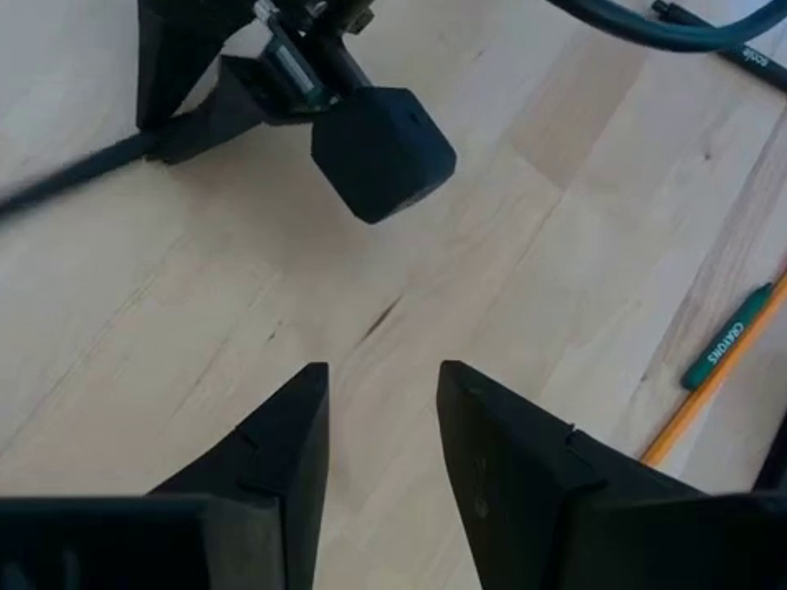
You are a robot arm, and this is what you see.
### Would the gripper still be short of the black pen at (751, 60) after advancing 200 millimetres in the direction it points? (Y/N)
Y

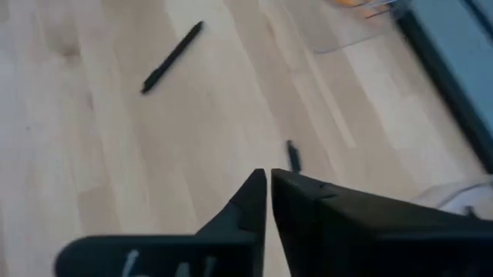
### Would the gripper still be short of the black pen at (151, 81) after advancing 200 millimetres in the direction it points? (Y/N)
Y

